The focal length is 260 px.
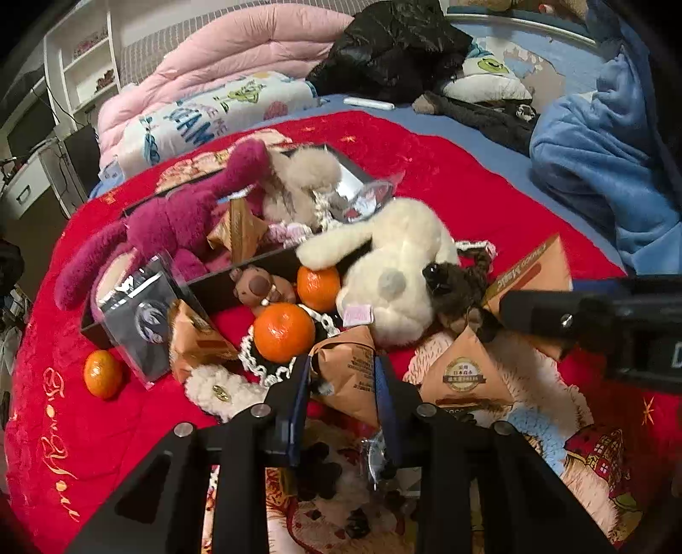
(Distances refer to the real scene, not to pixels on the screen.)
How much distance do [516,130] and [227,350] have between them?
732 millimetres

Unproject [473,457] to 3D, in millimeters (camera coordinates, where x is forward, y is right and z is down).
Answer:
(61, 40, 50)

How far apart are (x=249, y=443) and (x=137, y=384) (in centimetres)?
15.7

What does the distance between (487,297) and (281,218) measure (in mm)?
197

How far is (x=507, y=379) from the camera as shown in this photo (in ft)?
0.449

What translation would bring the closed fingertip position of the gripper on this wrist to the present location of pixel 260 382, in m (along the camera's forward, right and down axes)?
(0.013, -0.048, 0.018)

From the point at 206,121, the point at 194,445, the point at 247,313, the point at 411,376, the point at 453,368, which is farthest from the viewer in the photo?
the point at 206,121

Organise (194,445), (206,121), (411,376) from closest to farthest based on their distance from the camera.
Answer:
1. (194,445)
2. (411,376)
3. (206,121)

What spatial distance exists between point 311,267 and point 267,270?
0.037m

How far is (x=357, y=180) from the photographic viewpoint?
278mm

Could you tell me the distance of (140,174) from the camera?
1.376 ft

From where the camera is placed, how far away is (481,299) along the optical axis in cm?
13.2

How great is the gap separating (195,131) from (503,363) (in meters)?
0.739

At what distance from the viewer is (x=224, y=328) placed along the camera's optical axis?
181 mm

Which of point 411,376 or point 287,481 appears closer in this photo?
point 287,481

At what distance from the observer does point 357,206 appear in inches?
8.89

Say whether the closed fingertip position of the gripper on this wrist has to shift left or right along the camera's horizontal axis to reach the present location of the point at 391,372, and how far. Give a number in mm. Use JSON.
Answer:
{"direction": "right", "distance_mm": 21}

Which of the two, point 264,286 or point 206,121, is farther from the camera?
point 206,121

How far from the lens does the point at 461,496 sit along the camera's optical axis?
43mm

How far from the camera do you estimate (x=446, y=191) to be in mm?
286

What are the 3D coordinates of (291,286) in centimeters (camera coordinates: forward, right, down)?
(18.4, -3.6, -0.5)

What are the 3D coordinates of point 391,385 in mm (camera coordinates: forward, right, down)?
(94, 19, 35)

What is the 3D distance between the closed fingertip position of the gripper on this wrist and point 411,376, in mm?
50

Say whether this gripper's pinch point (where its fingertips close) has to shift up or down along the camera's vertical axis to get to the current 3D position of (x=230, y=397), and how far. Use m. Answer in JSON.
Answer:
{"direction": "down", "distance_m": 0.020}

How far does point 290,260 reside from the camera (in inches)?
7.22

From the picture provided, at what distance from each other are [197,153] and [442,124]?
0.604 metres
